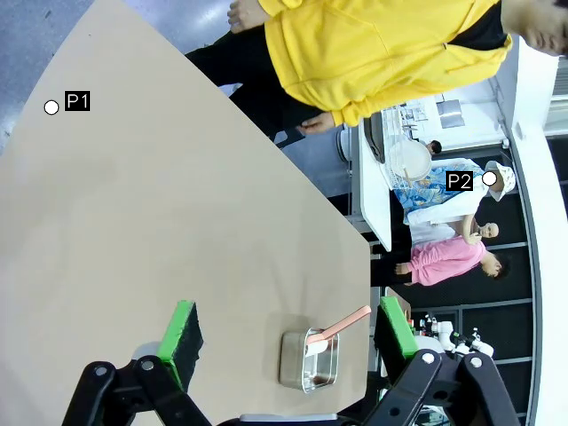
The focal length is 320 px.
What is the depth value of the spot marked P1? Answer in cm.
about 25.1 cm
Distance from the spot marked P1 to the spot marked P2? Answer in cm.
about 220.9 cm
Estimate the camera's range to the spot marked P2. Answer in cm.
about 179.4 cm
